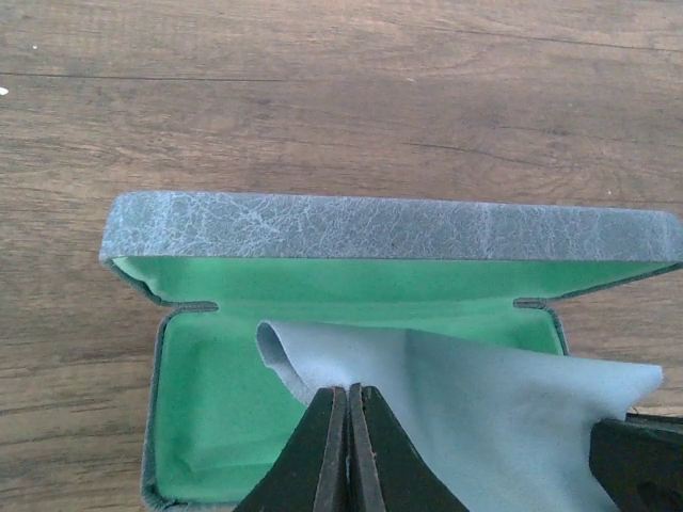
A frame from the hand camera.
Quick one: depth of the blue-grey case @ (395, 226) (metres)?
0.103m.
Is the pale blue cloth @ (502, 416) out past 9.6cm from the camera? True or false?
True.
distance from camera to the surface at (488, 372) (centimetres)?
13.0cm.
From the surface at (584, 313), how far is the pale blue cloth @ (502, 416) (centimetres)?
10.4cm.
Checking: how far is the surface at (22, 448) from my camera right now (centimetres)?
14.3cm.
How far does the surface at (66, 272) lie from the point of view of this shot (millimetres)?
167mm.
